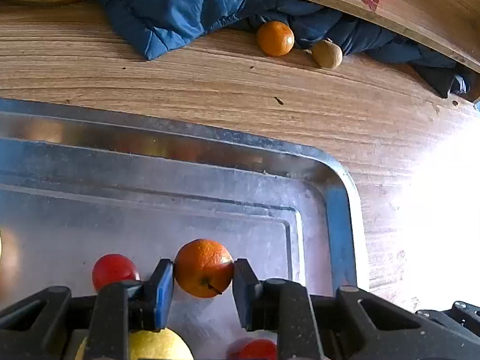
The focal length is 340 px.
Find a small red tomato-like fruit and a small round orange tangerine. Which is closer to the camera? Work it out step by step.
Small red tomato-like fruit: pixel (114, 270), depth ≈ 15.8 cm
Small round orange tangerine: pixel (203, 268), depth ≈ 13.7 cm
Depths: 13.7 < 15.8
Answer: small round orange tangerine
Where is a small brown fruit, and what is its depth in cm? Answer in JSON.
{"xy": [327, 53], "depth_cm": 27.2}
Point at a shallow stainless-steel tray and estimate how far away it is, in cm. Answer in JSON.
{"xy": [126, 125], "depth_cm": 19.5}
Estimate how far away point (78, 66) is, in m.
0.22
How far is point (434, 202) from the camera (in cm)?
26.3
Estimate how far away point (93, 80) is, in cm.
22.1
